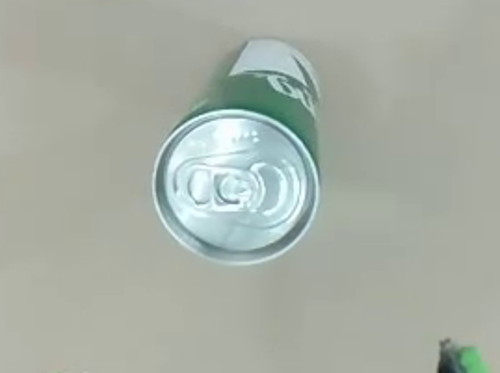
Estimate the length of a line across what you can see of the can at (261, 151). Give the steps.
Actual size ≈ 4.9 cm
Opposite edges: (160, 151), (318, 151)
Size in the image = 318 - 160 = 158 px
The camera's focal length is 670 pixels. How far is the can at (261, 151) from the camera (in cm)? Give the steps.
Distance = focal length × actual size / size in the image = 670 × 4.9 / 158 = 20.8 cm
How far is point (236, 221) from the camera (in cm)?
20.9
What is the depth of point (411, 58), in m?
0.32
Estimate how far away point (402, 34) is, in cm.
31.1
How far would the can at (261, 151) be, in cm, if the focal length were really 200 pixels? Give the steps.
Distance = focal length × actual size / size in the image = 200 × 4.9 / 158 = 6.2 cm
